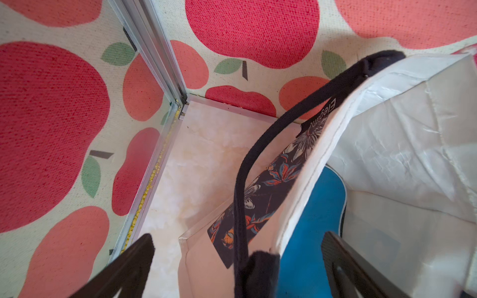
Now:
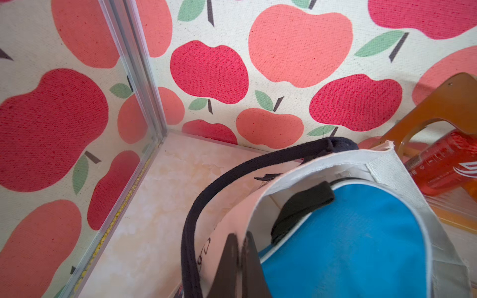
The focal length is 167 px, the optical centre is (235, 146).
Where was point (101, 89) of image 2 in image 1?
[87, 61]
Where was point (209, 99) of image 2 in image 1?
[244, 60]
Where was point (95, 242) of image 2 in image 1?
[127, 225]
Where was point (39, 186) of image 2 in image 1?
[43, 211]
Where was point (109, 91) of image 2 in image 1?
[101, 60]
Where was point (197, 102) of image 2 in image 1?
[227, 64]
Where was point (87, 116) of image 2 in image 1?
[78, 107]
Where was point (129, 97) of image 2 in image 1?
[132, 60]
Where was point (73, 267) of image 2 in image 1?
[111, 250]
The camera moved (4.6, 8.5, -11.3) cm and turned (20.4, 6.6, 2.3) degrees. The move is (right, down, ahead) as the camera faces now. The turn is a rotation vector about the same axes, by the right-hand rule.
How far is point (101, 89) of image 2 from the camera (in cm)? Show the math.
Match in image 1: (87, 61)
Lens distortion: small, but non-square pixels can throw off triangulation
Depth by eye ≈ 31.8 cm
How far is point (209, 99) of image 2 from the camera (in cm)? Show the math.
Match in image 1: (244, 60)
Lens distortion: small, but non-square pixels can throw off triangulation
Depth by eye ≈ 43.5 cm
